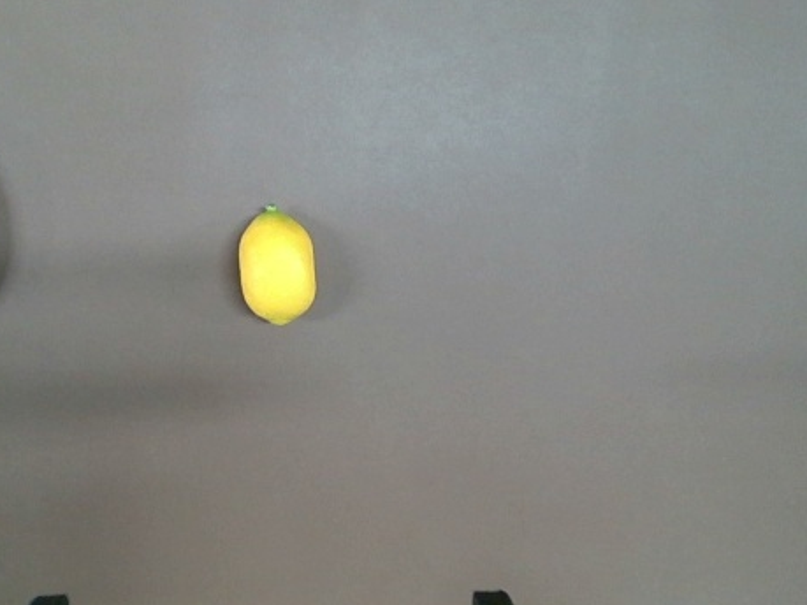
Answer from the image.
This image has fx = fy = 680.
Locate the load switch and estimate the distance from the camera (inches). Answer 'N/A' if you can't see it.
N/A
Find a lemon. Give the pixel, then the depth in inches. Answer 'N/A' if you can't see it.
(276, 269), 20.2 inches
